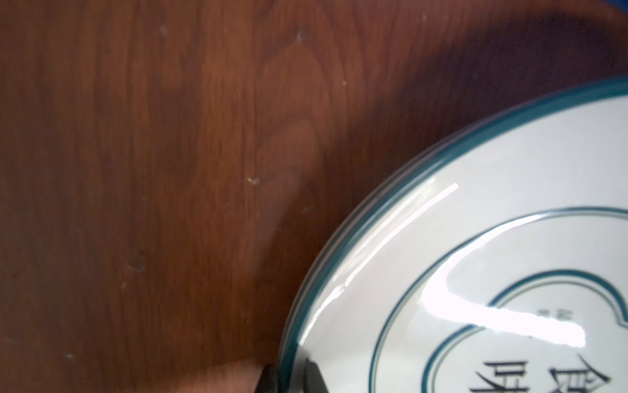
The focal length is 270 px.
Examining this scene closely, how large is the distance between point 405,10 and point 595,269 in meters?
0.107

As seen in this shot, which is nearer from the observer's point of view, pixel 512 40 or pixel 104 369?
pixel 104 369

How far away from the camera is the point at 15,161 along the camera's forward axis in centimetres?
6.6

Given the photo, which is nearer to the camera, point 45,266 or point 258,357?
point 45,266

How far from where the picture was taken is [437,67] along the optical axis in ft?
0.324

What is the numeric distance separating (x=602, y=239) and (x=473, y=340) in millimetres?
55

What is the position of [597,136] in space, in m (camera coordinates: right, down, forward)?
(0.087, -0.017, 0.093)

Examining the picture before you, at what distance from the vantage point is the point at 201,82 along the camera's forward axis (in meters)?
0.077

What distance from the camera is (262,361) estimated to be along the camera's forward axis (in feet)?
0.326

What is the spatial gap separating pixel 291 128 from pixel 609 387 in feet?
0.507

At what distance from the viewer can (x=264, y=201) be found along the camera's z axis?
0.290 feet

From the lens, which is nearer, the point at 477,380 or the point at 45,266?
the point at 45,266

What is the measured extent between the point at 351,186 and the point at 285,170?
0.080 ft

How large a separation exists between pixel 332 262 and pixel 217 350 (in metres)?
0.054

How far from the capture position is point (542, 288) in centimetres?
10.3

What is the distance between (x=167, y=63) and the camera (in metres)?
0.074

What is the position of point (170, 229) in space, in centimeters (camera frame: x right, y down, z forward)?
(-4.5, 1.0, 8.1)

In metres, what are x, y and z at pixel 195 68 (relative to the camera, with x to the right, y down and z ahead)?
(-0.033, -0.033, 0.076)

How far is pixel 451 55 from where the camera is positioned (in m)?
0.099

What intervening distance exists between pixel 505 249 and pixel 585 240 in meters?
0.028

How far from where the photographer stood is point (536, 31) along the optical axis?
108mm
